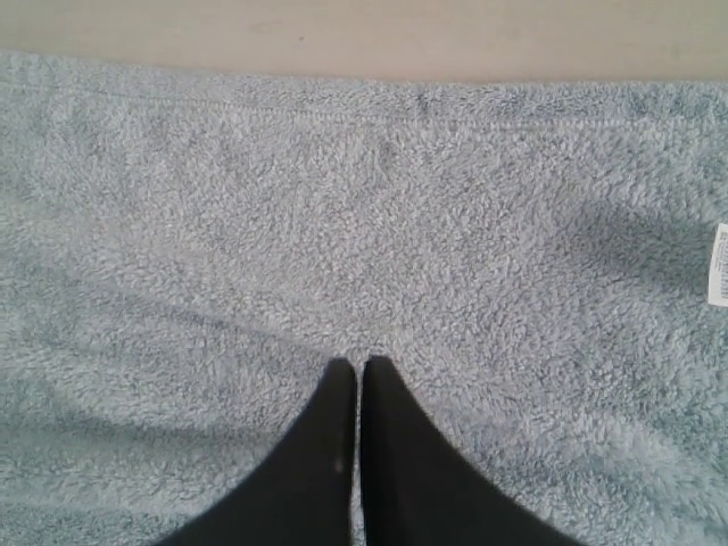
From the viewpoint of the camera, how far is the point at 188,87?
0.951ft

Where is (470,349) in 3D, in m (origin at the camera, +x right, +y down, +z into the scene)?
(0.046, 0.042, 0.238)

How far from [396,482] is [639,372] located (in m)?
0.18

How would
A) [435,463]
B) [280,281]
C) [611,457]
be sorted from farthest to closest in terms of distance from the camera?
[280,281] > [611,457] > [435,463]

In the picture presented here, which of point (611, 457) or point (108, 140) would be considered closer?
point (611, 457)

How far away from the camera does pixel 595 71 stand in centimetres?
24.7

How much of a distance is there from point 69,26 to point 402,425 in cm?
31.7

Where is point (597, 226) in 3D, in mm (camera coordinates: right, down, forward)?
(98, -10, 235)

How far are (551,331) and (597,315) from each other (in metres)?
0.02

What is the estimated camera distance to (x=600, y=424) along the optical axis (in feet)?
0.73

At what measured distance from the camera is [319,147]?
268 millimetres

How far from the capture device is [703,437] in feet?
0.70

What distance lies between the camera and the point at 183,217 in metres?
0.28

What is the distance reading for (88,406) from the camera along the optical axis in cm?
27.0

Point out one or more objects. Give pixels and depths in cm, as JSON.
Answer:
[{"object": "white tag", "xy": [717, 264], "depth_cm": 20.9}]

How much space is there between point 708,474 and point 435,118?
0.18 m

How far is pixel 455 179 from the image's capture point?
0.25 m

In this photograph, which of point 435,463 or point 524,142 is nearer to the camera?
point 435,463
